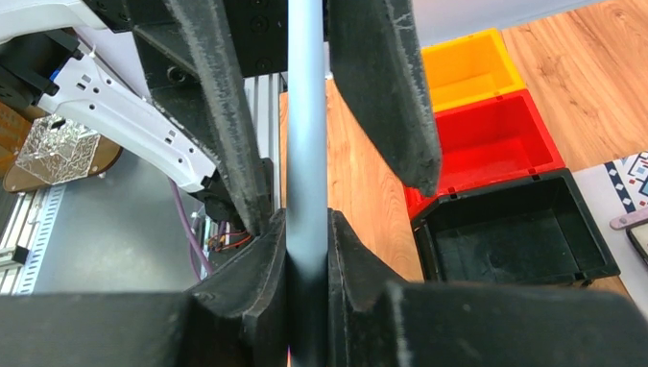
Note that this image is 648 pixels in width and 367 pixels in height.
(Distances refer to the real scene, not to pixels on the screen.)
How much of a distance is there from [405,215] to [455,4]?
387 millimetres

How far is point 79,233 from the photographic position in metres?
0.74

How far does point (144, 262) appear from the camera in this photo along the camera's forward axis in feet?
2.16

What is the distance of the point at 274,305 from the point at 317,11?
8.2cm

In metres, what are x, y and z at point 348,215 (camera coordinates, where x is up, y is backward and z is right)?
(-0.046, -0.596, 0.034)

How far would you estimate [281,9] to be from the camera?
0.441 ft

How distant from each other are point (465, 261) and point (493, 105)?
0.20m

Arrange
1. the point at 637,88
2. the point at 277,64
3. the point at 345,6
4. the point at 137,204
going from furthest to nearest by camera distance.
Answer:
the point at 137,204 > the point at 637,88 > the point at 277,64 > the point at 345,6

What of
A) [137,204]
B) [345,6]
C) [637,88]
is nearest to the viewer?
[345,6]

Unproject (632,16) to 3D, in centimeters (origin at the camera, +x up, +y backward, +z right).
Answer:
(24.8, -61.6, 45.7)

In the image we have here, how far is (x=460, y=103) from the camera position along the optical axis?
1.758 ft

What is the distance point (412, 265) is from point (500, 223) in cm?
12.1

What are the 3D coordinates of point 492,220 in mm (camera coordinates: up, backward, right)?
(-46, -525, 211)

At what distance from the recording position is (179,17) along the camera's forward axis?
0.09 metres

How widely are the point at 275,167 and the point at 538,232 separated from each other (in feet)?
1.28

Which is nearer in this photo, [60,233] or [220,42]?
[220,42]

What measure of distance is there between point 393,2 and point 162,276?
63.0 cm

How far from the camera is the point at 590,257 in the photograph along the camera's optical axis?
434 millimetres

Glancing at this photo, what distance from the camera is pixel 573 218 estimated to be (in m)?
0.45

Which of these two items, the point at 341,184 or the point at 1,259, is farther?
the point at 1,259

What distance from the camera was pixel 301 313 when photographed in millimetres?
102

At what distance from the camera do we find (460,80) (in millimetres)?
646

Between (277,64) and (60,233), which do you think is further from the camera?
(60,233)
